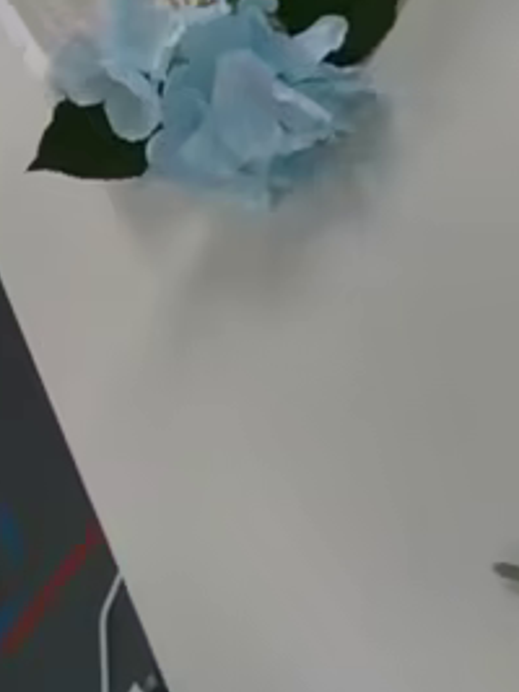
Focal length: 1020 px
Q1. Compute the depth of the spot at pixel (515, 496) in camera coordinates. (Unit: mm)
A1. 419 millimetres

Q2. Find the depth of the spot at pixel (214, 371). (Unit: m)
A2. 0.562 metres

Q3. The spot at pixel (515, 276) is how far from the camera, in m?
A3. 0.441 metres

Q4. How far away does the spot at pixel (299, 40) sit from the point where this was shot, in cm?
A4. 48.5 centimetres

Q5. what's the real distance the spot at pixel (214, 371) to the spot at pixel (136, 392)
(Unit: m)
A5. 0.067 metres

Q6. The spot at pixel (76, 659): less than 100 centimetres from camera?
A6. no

